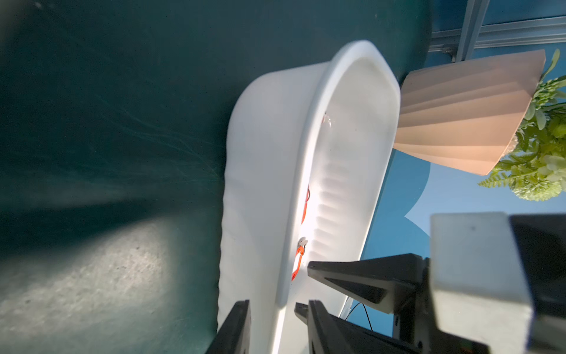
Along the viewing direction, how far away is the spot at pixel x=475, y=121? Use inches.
Roughly 12.8 inches from the viewpoint.

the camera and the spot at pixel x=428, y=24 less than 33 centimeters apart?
No.

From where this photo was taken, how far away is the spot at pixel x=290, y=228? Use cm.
Estimated at 7.7 centimeters.

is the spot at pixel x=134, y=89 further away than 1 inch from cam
Yes.

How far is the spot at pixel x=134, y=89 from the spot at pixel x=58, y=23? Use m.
Approximately 0.024 meters.

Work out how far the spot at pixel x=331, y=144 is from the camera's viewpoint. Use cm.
Looks like 20.4 centimeters.

